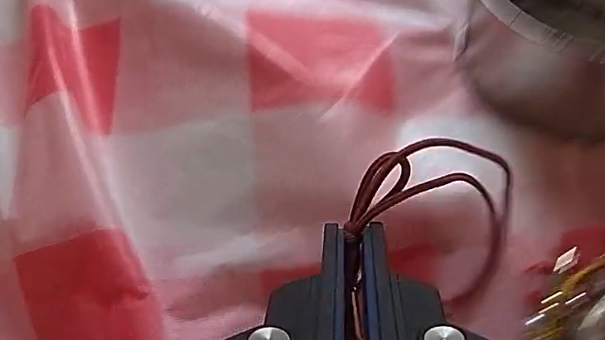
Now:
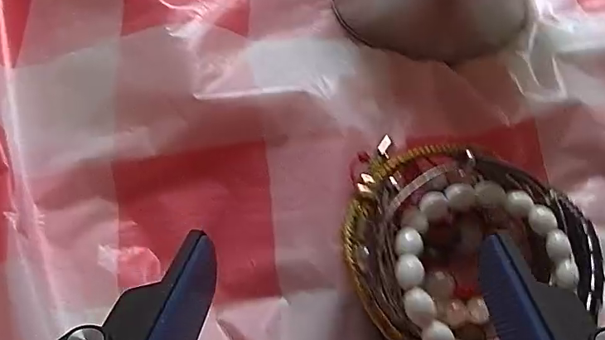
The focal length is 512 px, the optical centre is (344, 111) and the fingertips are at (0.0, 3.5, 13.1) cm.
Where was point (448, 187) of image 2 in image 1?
out of view
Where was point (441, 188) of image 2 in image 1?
out of view
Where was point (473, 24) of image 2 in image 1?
out of view
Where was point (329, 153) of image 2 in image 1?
[498, 260]
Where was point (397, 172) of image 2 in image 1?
[580, 287]
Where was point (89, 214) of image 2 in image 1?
[233, 325]
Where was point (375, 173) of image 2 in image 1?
[560, 289]
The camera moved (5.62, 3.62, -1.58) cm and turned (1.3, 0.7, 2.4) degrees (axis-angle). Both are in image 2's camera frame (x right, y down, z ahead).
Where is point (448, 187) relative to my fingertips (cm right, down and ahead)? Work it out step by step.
Same point in image 1: out of view, so can't triangulate
Depth by eye ≈ 16.0 cm
Right of the camera = (x - centre x) · depth / focal length = (448 - 344) · 16.0 / 512 = 3.2 cm
Down from the camera = (y - centre y) · depth / focal length = (187 - 111) · 16.0 / 512 = 2.4 cm
From the fingertips = (right, down, depth) - fingertips = (3.2, 2.4, 16.0) - (0.0, 3.5, 13.1) = (3.2, -1.1, 2.9) cm
Would closing now pinch that exact spot? no
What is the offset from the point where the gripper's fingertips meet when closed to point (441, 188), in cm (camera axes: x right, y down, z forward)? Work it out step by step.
Same point in image 1: out of view, so can't triangulate
Depth by eye ≈ 15.9 cm
Right of the camera = (x - centre x) · depth / focal length = (441 - 344) · 15.9 / 512 = 3.0 cm
Down from the camera = (y - centre y) · depth / focal length = (188 - 111) · 15.9 / 512 = 2.4 cm
From the fingertips = (right, down, depth) - fingertips = (3.0, 2.4, 15.9) - (0.0, 3.5, 13.1) = (3.0, -1.1, 2.8) cm
Would closing now pinch that exact spot? no
